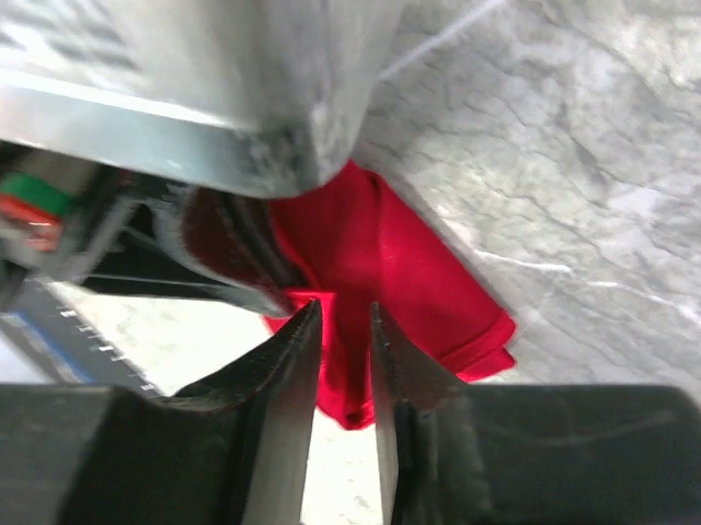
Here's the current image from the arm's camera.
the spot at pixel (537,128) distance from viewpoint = 12.7cm
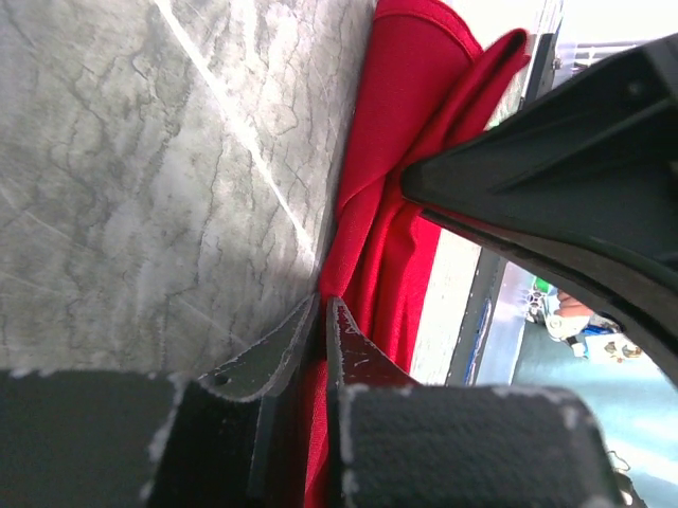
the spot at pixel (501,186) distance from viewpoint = 12.6cm
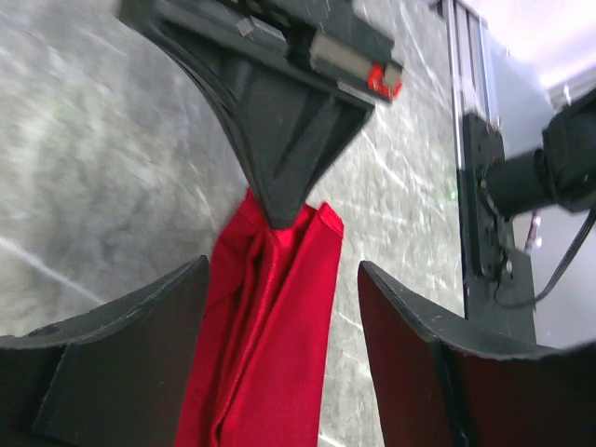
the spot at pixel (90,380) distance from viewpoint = 6.6cm
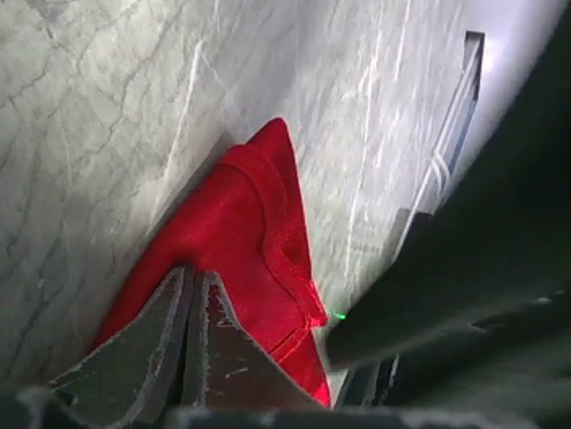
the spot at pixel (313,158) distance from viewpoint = 23.3cm
